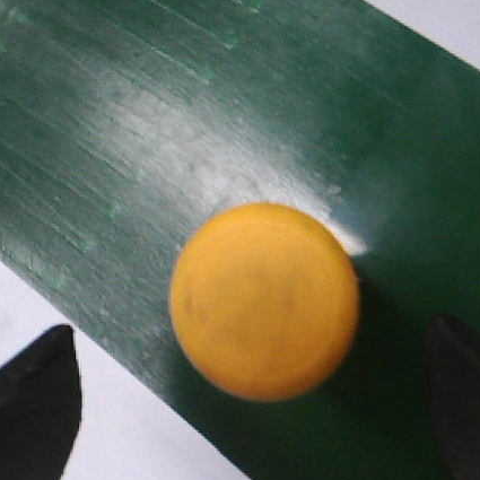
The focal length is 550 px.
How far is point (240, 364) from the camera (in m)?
0.113
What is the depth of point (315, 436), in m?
0.173
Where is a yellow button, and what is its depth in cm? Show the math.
Position in the image: (264, 286)
Opposite edges: (196, 234), (334, 371)
Size in pixels = √((334 - 196)² + (371 - 234)²) = 194 px
True size ≈ 4.1 cm
Distance = focal length · true size / size in pixels = 550 · 4.1 / 194 = 11.6 cm
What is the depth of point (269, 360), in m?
0.112
